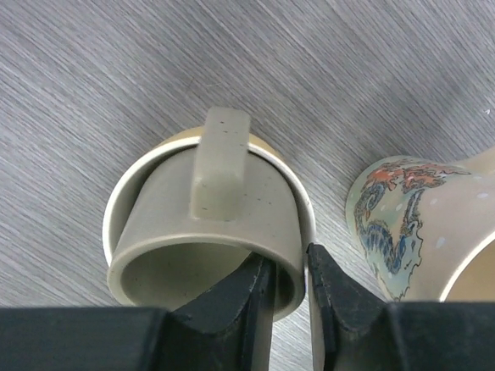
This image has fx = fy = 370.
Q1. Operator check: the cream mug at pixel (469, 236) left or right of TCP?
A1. right

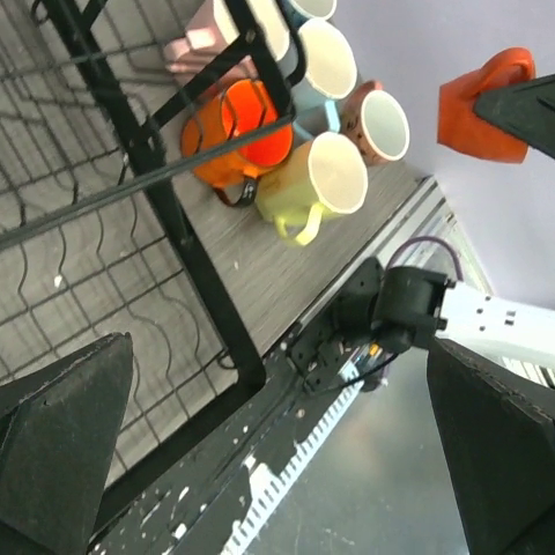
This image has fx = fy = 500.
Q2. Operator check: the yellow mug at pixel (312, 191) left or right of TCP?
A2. right

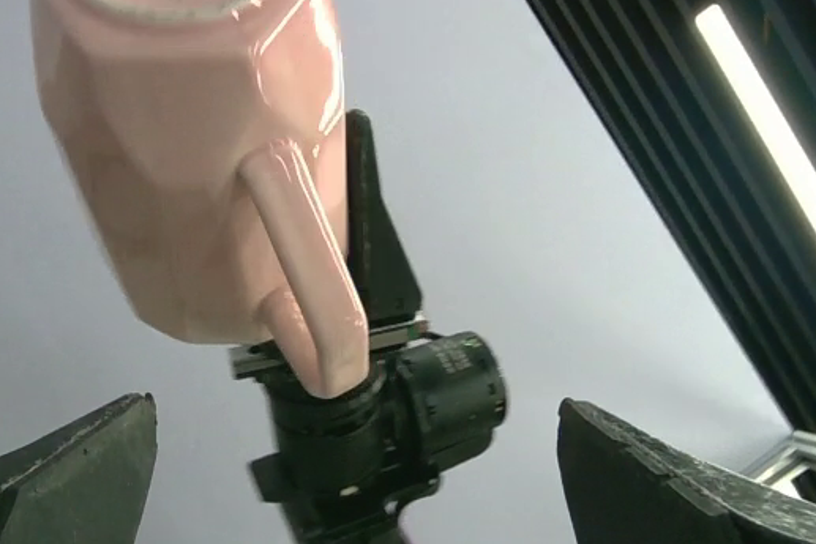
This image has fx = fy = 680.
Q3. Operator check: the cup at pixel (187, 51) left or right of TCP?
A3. left

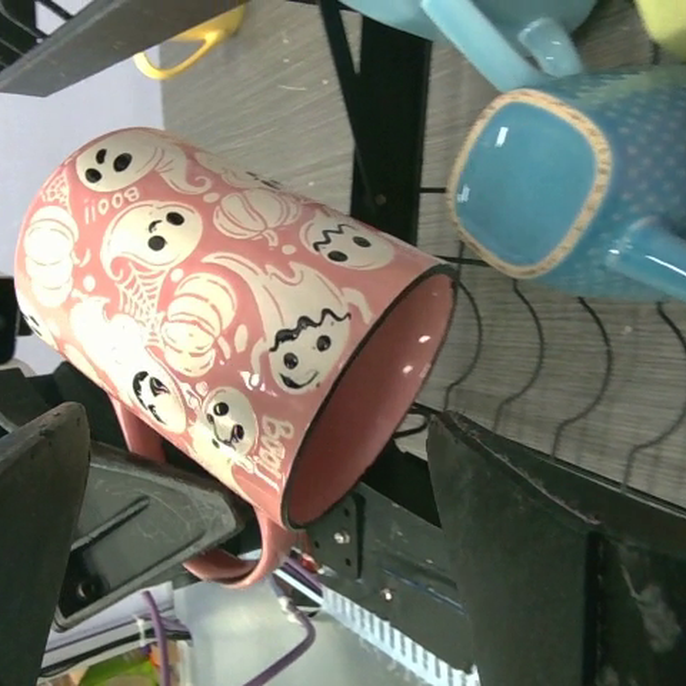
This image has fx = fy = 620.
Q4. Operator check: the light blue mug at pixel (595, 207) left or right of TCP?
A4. right

